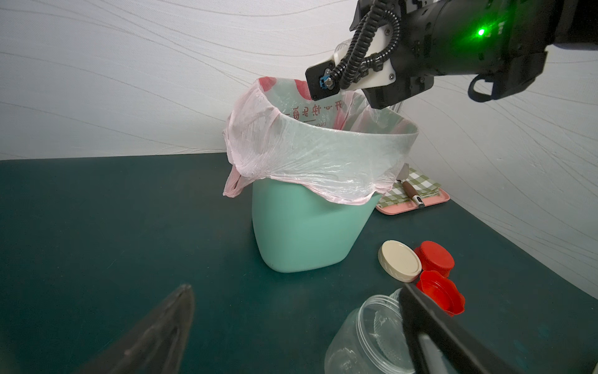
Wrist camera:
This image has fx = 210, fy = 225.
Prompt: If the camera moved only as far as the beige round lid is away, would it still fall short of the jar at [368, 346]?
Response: No

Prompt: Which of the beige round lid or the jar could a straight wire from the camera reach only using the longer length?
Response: The beige round lid

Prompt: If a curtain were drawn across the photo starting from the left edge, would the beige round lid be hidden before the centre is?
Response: No

